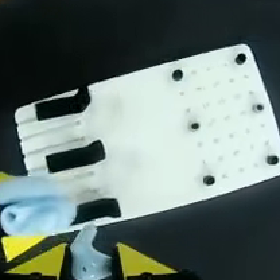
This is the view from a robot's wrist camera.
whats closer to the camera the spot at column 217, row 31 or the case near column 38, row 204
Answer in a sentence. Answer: The case near column 38, row 204 is nearer.
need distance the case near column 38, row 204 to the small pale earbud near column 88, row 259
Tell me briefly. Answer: Estimated: 8.8 cm.
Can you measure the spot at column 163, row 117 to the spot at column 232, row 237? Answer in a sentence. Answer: I get 15.8 cm.
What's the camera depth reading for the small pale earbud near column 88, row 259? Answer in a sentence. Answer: The camera is 9.7 cm from the small pale earbud near column 88, row 259.
